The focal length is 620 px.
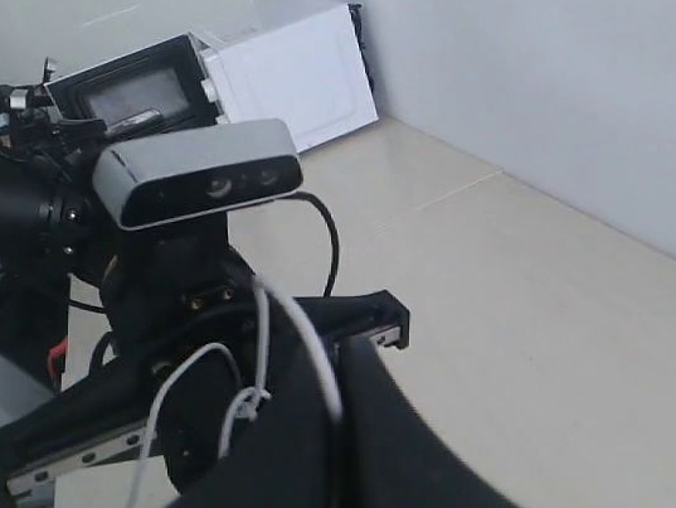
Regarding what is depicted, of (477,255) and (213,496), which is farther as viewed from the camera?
(477,255)

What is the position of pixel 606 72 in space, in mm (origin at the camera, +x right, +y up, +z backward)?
(292, 198, -671)

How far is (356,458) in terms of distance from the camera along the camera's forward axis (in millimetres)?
83

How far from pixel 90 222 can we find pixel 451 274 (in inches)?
22.01

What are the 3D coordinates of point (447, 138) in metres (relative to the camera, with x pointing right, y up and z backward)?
(0.198, 0.209, -1.111)

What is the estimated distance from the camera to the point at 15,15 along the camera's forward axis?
1660 millimetres

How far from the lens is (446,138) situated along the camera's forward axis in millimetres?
1117

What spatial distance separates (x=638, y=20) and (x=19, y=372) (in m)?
1.356

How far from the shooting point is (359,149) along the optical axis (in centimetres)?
122.3

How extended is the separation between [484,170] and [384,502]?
97.5cm

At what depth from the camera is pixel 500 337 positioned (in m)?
0.678

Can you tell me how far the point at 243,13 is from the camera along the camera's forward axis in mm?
1892

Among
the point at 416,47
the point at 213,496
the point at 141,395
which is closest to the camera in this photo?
the point at 213,496

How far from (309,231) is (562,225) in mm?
383

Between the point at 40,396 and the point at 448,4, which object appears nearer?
the point at 448,4

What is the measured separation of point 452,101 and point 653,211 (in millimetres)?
423

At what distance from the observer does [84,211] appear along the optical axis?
0.305 meters

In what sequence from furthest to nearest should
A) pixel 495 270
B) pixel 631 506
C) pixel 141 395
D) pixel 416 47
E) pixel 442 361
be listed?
pixel 416 47, pixel 495 270, pixel 442 361, pixel 631 506, pixel 141 395

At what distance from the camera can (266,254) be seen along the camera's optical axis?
97.2cm

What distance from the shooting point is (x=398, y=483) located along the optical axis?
2.87 inches

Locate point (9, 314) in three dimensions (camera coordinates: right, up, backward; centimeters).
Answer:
(-66.9, -12.2, -128.1)

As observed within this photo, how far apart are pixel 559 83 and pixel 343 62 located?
0.586 metres
